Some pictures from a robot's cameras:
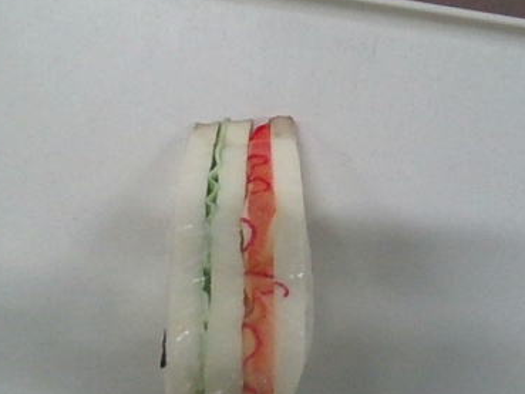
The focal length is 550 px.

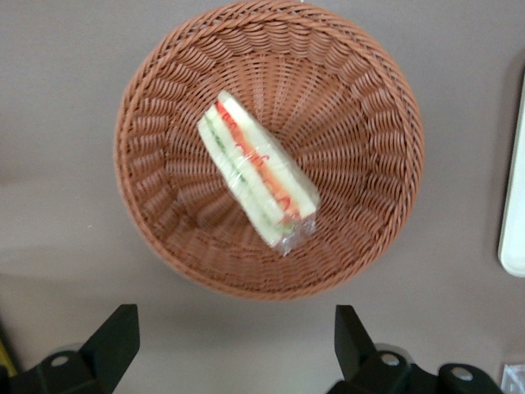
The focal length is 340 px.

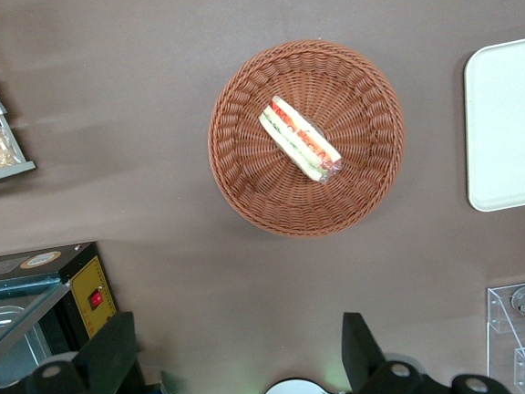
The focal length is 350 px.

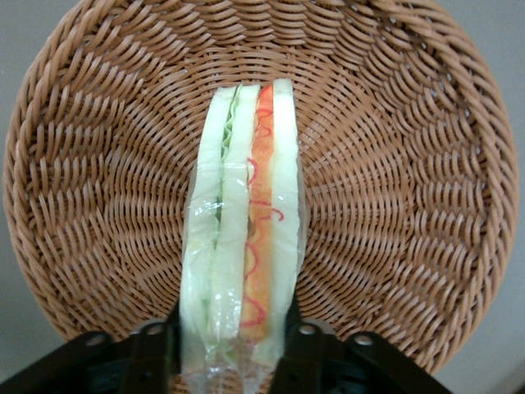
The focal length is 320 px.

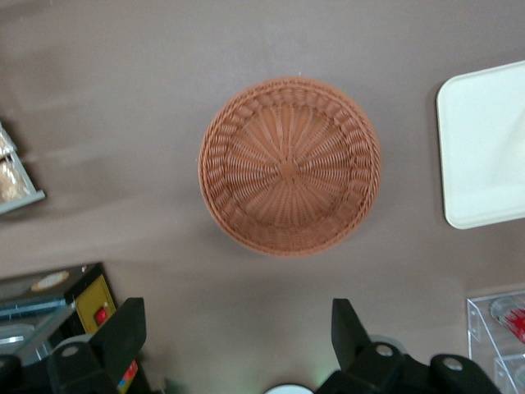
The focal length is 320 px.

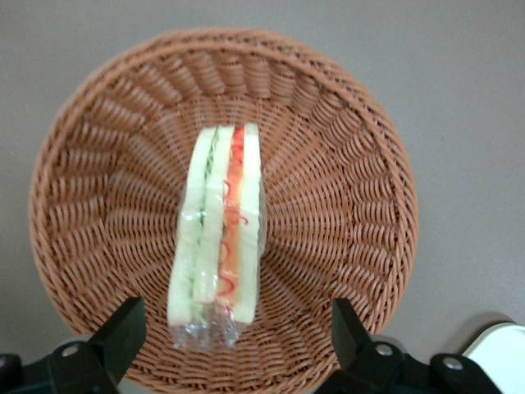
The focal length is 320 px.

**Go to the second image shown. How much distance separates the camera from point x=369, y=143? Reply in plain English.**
It's about 34.6 cm away.

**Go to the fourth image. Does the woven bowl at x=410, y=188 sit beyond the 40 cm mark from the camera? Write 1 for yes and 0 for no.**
0

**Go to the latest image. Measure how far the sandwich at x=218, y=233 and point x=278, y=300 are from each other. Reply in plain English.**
Estimated: 12.9 cm.

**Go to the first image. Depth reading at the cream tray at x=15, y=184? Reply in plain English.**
Estimated at 26.0 cm.

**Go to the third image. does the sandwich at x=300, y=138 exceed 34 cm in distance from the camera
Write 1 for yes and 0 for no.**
1

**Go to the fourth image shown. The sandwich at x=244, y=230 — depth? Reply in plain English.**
Its depth is about 13.4 cm.

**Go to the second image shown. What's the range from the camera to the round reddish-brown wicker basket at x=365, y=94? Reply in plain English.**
Its depth is about 31.9 cm.

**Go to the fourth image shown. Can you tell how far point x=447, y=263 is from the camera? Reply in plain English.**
Roughly 19.7 cm.

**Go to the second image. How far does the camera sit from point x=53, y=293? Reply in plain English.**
Around 44.1 cm.

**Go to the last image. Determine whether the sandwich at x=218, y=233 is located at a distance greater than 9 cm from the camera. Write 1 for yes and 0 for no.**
1

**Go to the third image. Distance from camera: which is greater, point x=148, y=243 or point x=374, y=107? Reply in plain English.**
It would be point x=148, y=243.

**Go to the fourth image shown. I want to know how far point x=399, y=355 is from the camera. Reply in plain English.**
Looks like 10.0 cm.

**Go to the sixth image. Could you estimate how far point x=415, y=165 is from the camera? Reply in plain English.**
About 29.0 cm from the camera.

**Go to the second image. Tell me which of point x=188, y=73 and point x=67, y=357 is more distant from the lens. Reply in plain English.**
Point x=188, y=73 sits farther back.

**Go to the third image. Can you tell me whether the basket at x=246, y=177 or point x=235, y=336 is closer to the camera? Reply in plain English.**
The nearer one is the basket at x=246, y=177.

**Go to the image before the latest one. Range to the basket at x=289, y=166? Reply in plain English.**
Depth: 55.1 cm.

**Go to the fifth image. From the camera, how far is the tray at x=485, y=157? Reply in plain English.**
Around 54.9 cm.

